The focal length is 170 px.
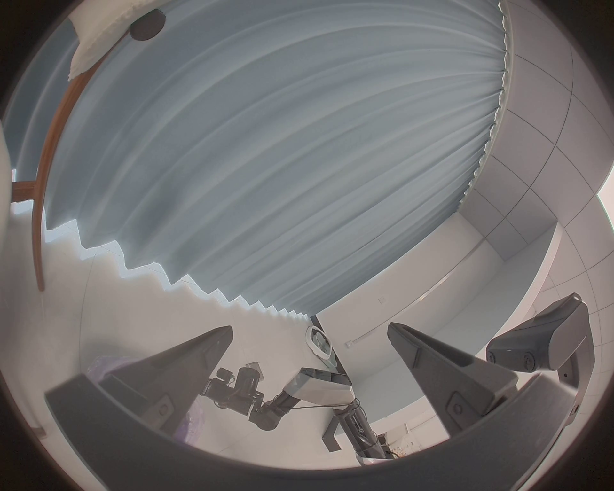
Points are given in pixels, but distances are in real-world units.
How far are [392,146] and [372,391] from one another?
2317mm

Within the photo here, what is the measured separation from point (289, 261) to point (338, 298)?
4.437 ft

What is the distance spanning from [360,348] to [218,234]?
2.11 meters

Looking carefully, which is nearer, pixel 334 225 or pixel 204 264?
pixel 204 264

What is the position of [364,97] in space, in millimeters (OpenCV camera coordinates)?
(182, -470, 399)

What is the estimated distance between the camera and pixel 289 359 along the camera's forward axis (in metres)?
1.17

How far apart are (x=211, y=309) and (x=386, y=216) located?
126.0 cm

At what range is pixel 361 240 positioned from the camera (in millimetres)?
1174

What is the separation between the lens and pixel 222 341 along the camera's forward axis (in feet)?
0.26

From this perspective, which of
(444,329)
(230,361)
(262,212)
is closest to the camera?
(262,212)

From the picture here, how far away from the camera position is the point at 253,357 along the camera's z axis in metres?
0.86

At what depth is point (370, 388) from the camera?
1507mm

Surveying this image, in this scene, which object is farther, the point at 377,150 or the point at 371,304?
the point at 371,304

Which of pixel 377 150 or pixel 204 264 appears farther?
pixel 204 264

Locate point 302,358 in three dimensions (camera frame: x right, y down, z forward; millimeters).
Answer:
(-46, 1037, 1348)

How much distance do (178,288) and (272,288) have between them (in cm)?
62.6

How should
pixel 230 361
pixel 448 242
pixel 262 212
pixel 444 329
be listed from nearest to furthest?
1. pixel 262 212
2. pixel 230 361
3. pixel 444 329
4. pixel 448 242

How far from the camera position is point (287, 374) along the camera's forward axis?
1.02 m

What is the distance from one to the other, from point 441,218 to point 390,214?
135.0 centimetres

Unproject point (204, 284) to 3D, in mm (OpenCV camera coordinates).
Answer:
(-563, 209, 805)

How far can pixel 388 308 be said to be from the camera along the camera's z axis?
193.0 cm

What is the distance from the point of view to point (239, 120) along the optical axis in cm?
39.8

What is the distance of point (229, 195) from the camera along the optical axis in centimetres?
56.8
